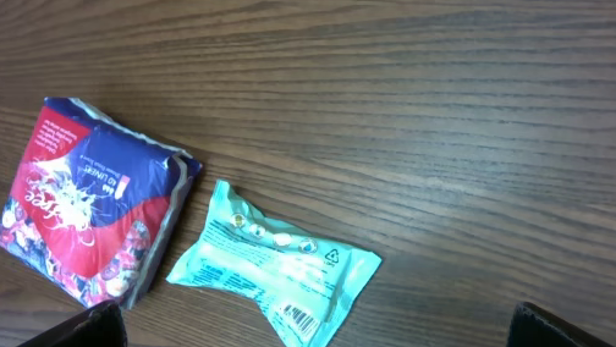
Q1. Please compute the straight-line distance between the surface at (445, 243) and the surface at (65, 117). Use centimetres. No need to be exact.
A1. Around 29 cm.

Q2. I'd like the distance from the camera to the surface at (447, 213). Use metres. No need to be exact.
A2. Close to 0.26 m.

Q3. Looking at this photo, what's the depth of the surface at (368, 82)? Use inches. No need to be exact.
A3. Roughly 11 in from the viewpoint.

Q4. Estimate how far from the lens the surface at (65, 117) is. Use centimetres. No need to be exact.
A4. It's 29 cm away.

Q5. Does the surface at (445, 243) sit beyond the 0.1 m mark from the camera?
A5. Yes.

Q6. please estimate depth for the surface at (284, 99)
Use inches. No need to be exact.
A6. Somewhere near 12 in.

